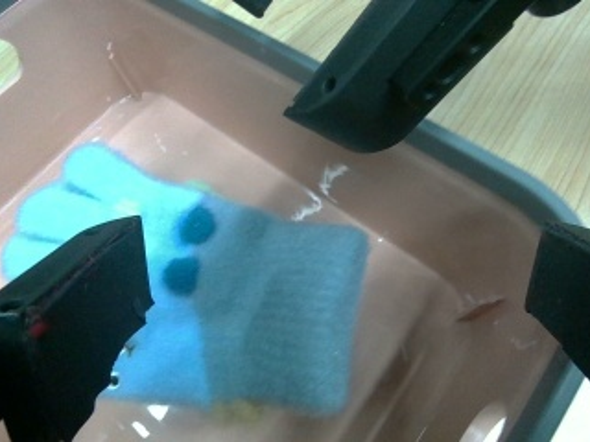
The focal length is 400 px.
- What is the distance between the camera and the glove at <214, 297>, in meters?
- Somewhere near 0.131m.
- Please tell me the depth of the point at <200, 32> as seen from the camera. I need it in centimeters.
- About 16.8cm from the camera.
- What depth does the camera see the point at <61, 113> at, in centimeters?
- The camera is 23.5cm from the point at <61, 113>.
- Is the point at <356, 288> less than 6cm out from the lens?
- No
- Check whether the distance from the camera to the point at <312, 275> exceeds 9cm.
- Yes
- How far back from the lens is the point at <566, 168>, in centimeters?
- 20.7cm.
